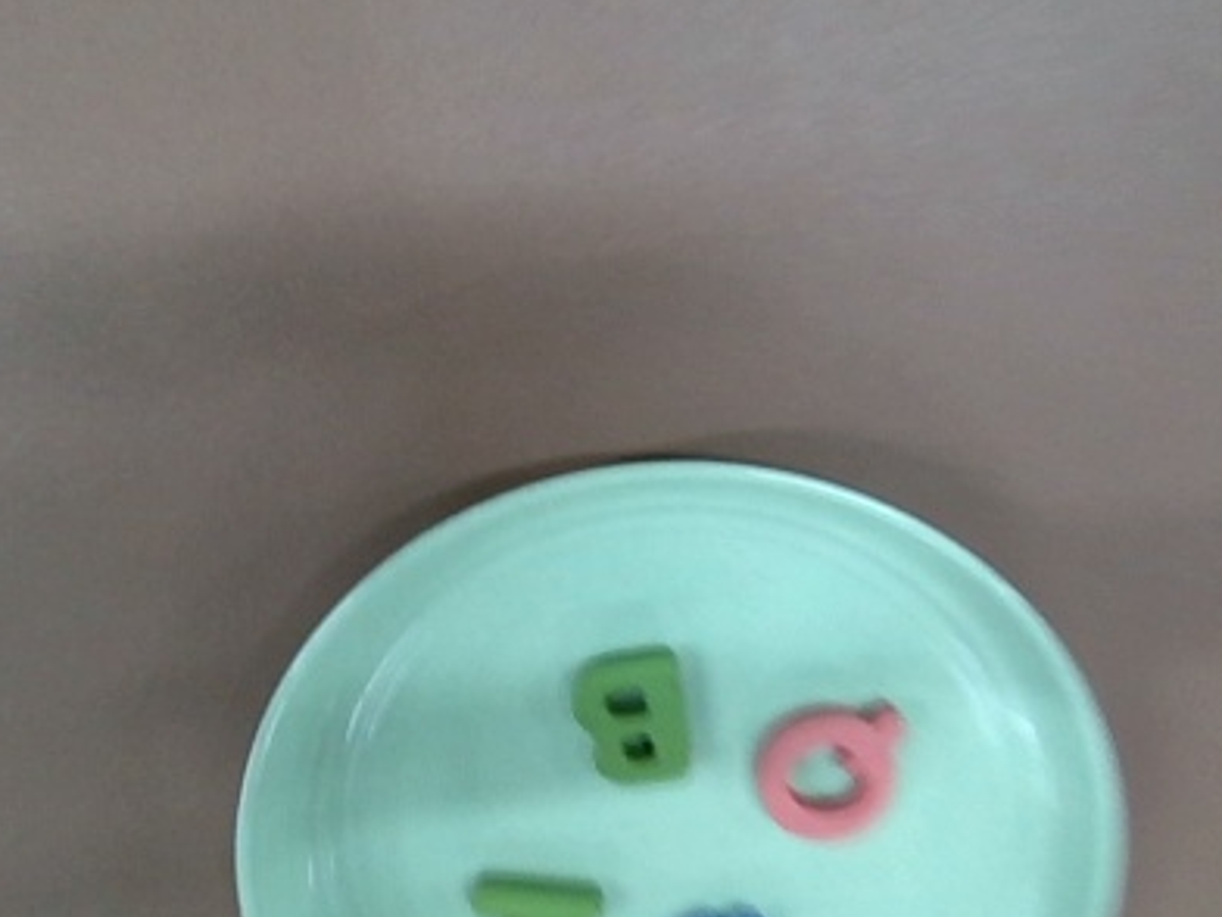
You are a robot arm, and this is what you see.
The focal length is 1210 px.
The small green letter near column 625, row 697: how wide? Report lengths in cm. Digits only.

2.4

Estimate the distance from the camera to the green plate. Report lengths in cm. Digits only.

28.2

distance camera the small green letter near column 625, row 697
Report lengths in cm. Digits only.

27.8

